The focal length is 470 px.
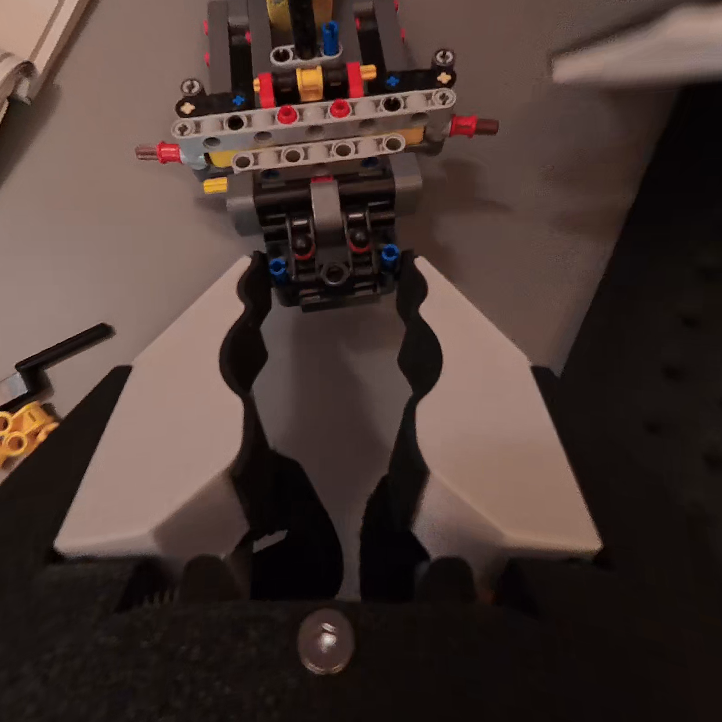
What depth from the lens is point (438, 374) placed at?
0.308 ft

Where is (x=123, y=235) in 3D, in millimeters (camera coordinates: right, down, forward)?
(-89, -48, 165)

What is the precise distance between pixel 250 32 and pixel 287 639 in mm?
181

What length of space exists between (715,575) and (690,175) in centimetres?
18.6

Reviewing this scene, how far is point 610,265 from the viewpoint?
0.193 meters

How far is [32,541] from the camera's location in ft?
0.206

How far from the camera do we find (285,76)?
13.9cm

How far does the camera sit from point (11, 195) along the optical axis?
0.522 feet

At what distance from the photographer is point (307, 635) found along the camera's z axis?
0.054 meters

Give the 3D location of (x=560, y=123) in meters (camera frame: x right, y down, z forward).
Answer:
(0.088, -0.108, 0.205)

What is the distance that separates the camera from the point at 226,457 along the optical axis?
7.5 centimetres

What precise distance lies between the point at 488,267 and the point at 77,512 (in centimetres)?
16.6

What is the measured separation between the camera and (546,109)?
205 millimetres

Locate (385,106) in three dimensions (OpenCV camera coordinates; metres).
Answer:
(0.007, -0.080, 0.138)

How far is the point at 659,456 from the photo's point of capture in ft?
0.556
